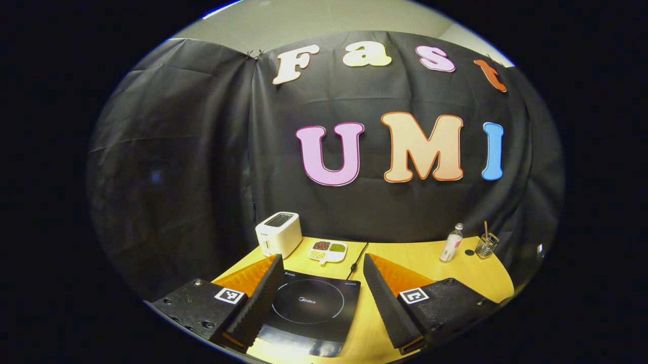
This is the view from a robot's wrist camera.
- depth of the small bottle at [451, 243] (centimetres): 42.8
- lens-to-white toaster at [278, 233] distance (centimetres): 55.7
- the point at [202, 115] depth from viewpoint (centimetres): 48.7
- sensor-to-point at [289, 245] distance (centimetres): 62.4
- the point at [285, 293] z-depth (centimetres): 35.2
